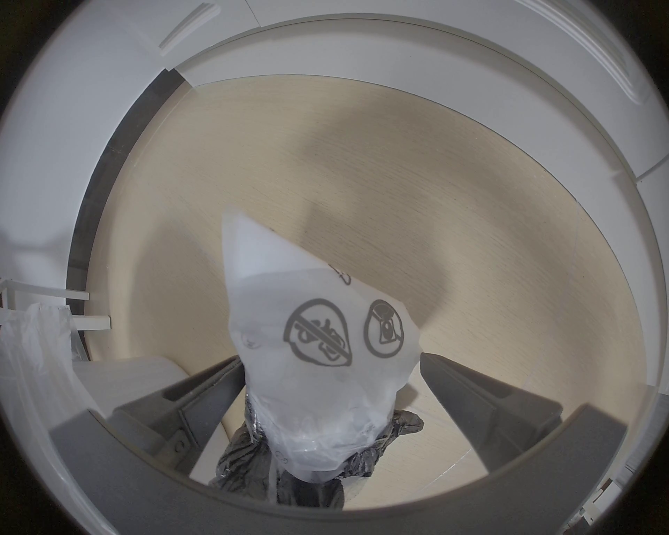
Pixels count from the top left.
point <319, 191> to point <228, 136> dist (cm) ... 17
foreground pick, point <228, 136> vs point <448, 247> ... point <448, 247>
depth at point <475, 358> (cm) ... 11
